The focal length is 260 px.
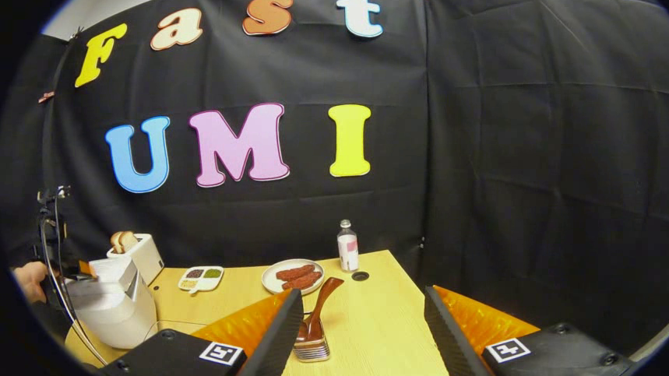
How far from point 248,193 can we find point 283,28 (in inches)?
30.78

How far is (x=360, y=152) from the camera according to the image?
0.975m

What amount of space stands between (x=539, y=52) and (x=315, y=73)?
2.749 feet

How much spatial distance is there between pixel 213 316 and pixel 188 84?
928 mm

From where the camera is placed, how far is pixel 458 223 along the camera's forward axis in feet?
3.031

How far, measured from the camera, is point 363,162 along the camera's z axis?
0.984 m

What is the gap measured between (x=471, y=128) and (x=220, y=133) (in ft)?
3.126

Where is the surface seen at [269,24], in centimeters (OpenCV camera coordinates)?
(-30.3, -77.0, 81.6)

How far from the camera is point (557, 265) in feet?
1.673

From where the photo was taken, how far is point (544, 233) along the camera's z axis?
568 mm

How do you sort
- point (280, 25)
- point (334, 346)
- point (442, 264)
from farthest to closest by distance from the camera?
point (442, 264) → point (280, 25) → point (334, 346)

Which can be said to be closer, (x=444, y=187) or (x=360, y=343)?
(x=360, y=343)

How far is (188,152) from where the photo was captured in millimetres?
846

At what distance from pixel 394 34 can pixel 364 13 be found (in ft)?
0.604

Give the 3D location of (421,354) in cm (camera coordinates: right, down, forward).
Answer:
(16.6, 39.8, 38.7)

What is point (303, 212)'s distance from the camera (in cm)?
96.9

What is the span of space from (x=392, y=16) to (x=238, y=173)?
1.071 meters

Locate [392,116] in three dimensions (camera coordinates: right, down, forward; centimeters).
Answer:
(23.4, -33.6, 97.9)

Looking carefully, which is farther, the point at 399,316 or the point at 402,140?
the point at 402,140

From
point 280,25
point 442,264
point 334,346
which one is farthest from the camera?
point 442,264

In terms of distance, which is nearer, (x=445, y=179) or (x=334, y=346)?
(x=334, y=346)

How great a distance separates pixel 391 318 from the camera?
526 mm

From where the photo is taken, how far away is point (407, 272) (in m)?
1.142
